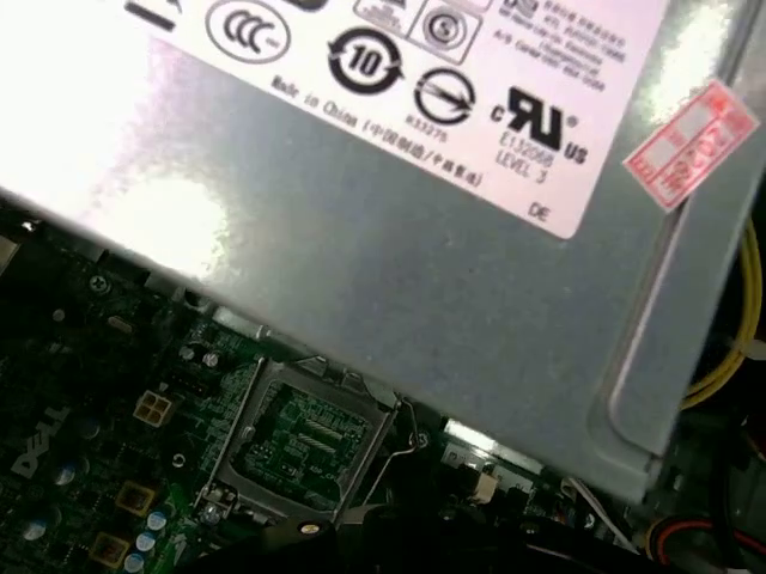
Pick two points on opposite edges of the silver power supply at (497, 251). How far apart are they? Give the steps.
Real size ≈ 5.8 cm
Endpoints: (115, 251), (734, 251)
Size in the image = 734 - 115 = 619 px
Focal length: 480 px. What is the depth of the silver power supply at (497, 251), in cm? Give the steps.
Distance = focal length × real size / size in the image = 480 × 5.8 / 619 = 4.5 cm
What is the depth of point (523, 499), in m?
0.167
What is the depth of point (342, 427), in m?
0.177
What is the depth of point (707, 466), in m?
0.195
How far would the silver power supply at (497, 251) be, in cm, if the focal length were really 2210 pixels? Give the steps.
Distance = focal length × real size / size in the image = 2210 × 5.8 / 619 = 20.7 cm
